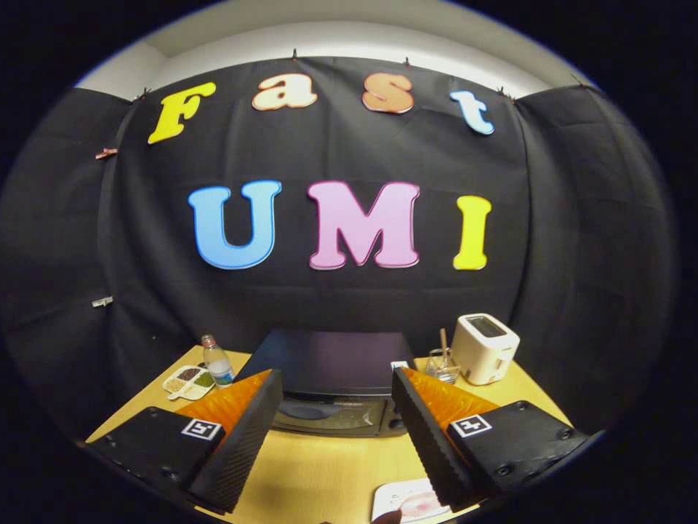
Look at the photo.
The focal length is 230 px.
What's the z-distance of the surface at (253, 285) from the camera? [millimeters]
714 mm
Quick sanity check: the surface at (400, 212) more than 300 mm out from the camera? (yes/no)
yes
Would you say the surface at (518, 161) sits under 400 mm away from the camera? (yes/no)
no
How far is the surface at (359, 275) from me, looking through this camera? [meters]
0.736 m
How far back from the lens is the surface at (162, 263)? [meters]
0.641 m
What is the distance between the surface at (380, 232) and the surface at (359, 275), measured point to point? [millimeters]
167 mm
